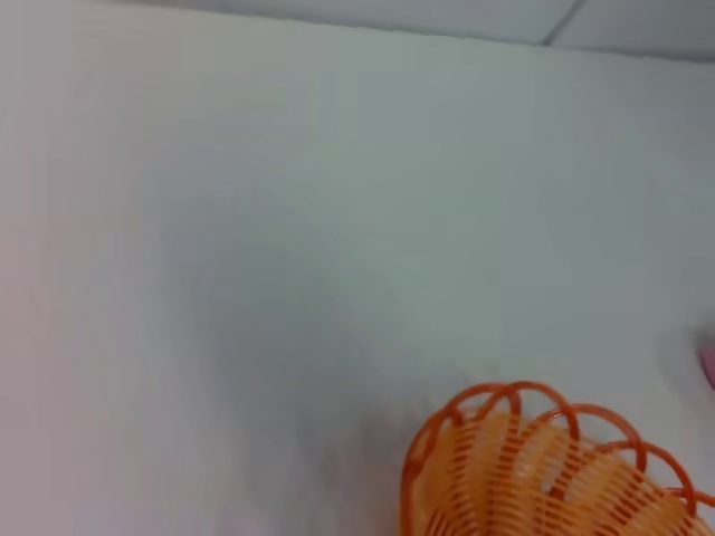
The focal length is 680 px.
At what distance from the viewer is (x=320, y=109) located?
383mm

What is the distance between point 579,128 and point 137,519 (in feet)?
1.340

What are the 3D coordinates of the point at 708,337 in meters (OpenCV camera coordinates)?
(0.215, 0.040, 0.411)

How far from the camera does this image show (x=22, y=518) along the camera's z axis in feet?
0.677

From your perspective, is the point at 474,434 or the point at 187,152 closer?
the point at 474,434

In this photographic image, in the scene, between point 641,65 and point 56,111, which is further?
point 641,65

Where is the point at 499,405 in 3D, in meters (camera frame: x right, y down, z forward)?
(0.068, 0.061, 0.309)

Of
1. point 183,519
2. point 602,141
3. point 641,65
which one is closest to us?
point 183,519

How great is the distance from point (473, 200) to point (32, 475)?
26.9 cm

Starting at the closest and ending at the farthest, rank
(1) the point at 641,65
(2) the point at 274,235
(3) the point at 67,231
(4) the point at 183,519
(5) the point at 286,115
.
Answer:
(4) the point at 183,519
(3) the point at 67,231
(2) the point at 274,235
(5) the point at 286,115
(1) the point at 641,65

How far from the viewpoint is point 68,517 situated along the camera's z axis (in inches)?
8.33

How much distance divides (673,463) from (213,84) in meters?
0.294

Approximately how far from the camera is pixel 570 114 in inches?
19.98

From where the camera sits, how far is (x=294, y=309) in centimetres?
29.4

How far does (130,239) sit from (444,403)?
15.0 centimetres

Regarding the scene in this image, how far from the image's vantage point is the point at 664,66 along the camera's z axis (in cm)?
64.5

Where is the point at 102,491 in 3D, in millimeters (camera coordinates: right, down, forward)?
(-79, 71, 220)

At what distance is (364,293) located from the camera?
1.038 feet

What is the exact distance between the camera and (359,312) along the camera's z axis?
0.309m

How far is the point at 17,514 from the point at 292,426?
9.6 cm

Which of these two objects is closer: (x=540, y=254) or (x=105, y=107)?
(x=105, y=107)

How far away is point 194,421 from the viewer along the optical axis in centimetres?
24.6

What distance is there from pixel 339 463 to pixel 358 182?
158 mm
